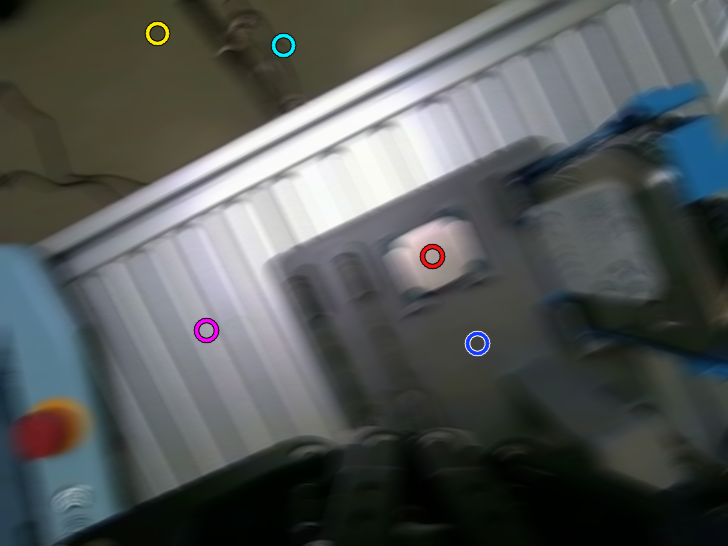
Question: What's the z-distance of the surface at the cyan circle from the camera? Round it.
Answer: 45 inches.

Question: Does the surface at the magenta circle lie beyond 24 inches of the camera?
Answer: Nope.

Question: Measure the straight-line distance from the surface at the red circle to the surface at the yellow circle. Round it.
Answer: 49 inches.

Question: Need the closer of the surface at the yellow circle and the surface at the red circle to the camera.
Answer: The surface at the red circle.

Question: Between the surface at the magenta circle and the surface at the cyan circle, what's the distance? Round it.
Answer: 41 inches.

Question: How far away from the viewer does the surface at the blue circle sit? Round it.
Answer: 12 inches.

